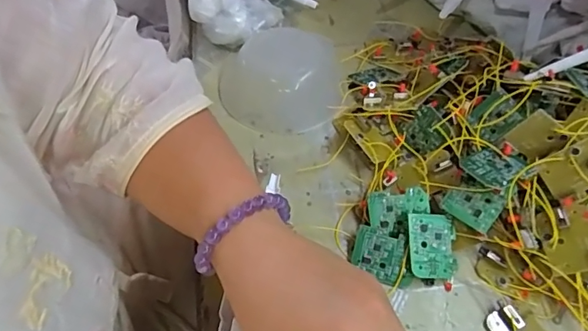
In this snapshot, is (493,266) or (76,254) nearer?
(76,254)

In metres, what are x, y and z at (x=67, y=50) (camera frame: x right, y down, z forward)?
(-0.139, -0.071, 0.282)

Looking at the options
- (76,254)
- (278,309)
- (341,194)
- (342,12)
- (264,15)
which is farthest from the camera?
(342,12)

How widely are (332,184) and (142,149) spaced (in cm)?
14.7

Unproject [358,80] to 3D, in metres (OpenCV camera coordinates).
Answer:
(0.057, -0.075, 0.419)

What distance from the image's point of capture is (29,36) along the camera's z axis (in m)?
0.261

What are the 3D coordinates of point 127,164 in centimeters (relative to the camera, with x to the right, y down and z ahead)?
(-10.5, -0.1, 29.2)

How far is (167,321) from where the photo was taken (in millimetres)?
430

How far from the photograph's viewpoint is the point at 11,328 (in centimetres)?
22.9

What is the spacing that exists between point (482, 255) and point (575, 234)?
5.7cm

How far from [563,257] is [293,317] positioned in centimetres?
19.3

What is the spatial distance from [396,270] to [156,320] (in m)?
0.230

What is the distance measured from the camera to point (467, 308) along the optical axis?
31.5 centimetres

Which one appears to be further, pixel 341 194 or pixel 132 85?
pixel 341 194

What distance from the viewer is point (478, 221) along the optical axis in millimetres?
320

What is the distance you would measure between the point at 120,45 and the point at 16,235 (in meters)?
0.145

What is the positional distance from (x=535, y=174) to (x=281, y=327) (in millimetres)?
210

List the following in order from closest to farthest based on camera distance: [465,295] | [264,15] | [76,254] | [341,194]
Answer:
[76,254] → [465,295] → [341,194] → [264,15]

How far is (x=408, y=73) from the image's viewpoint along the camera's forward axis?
0.425 meters

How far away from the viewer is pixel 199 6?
1.379ft

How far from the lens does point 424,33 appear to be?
0.468 metres

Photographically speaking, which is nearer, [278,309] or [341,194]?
[278,309]

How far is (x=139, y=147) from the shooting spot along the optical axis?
28.9 cm
